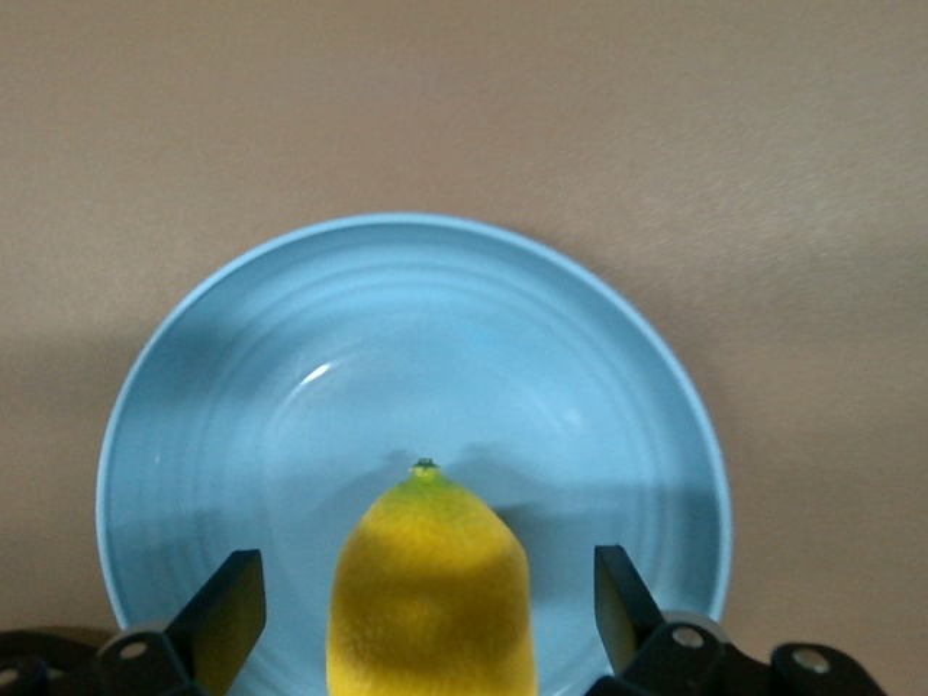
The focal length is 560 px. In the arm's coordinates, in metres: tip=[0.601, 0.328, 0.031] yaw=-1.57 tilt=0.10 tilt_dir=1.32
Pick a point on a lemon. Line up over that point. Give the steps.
Lemon: at (429, 590)
Spot straight below the gripper: (430, 554)
Gap right in the image ≈ 0.003 m
Gap up in the image ≈ 0.001 m
Image right, in the arm's axes = (cos(yaw), sin(yaw)) = (cos(-1.57), sin(-1.57)) = (0.001, -1.000)
Image up, in the arm's axes = (-sin(yaw), cos(yaw)) = (1.000, 0.001)
Move = gap right * image right + gap up * image up = 0.003 * (0.001, -1.000) + 0.001 * (1.000, 0.001) = (0.001, -0.003) m
New position = tip + move = (0.601, 0.328) + (0.001, -0.003) = (0.602, 0.325) m
Length of the move = sqrt(0.001^2 + (-0.003)^2) = 0.003 m
Lined up already (within 0.02 m)? 0.003 < 0.02, so yes
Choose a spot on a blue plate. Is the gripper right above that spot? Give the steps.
Blue plate: at (369, 344)
Spot straight below the gripper: (430, 554)
Gap right in the image ≈ -0.024 m
Gap up in the image ≈ 0.060 m
Image right, in the arm's axes = (cos(yaw), sin(yaw)) = (cos(-1.57), sin(-1.57)) = (0.001, -1.000)
Image up, in the arm's axes = (-sin(yaw), cos(yaw)) = (1.000, 0.001)
Move = gap right * image right + gap up * image up = -0.024 * (0.001, -1.000) + 0.060 * (1.000, 0.001) = (0.060, 0.024) m
New position = tip + move = (0.601, 0.328) + (0.060, 0.024) = (0.661, 0.352) m
Length of the move = sqrt(0.060^2 + 0.024^2) = 0.065 m
Lined up (within 0.02 m)? 0.065 >= 0.02, so no
